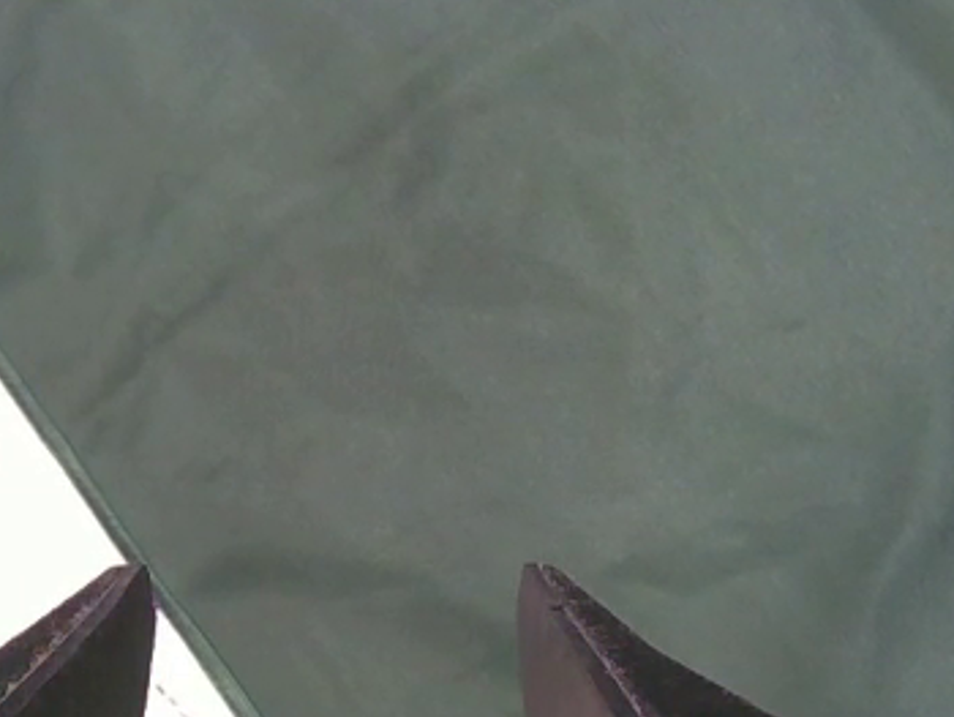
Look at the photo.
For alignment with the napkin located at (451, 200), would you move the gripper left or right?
My answer: right.
